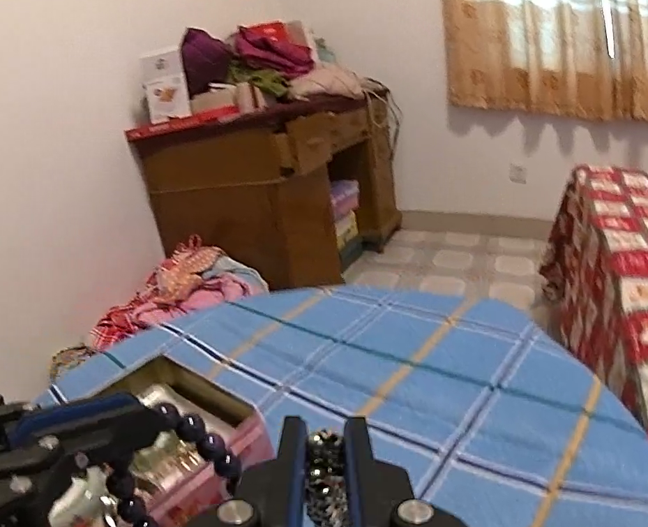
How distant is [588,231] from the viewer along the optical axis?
2.617 feet

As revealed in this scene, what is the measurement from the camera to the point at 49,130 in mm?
1104

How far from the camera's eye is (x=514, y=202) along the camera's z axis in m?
2.115

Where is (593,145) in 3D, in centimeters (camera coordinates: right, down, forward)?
(134.2, -63.8, 178.8)

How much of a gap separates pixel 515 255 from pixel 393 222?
0.686 meters

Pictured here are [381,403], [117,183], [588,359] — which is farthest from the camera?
[117,183]

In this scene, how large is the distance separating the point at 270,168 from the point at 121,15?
34.62 inches

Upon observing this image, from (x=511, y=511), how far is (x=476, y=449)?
0.058 metres

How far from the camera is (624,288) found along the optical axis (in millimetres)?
472

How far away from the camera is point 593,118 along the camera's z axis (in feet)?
5.467

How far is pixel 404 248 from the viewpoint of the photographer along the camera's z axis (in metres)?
2.212

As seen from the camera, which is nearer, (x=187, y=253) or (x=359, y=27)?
(x=187, y=253)

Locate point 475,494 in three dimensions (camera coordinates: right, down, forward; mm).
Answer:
(99, 145, 233)

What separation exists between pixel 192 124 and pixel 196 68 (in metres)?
0.276

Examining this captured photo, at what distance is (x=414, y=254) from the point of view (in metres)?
2.117

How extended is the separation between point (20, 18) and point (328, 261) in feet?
4.633

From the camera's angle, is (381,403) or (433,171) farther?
(433,171)

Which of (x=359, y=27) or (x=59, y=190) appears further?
(x=359, y=27)

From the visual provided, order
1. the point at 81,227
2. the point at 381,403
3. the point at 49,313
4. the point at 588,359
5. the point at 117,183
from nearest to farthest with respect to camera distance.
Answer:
the point at 381,403
the point at 588,359
the point at 49,313
the point at 81,227
the point at 117,183

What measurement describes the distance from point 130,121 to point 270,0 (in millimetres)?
1233

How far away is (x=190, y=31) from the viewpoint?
1.351 meters

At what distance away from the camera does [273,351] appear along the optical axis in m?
0.417

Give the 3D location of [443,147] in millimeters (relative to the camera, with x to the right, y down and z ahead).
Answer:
(630, -626, 2160)
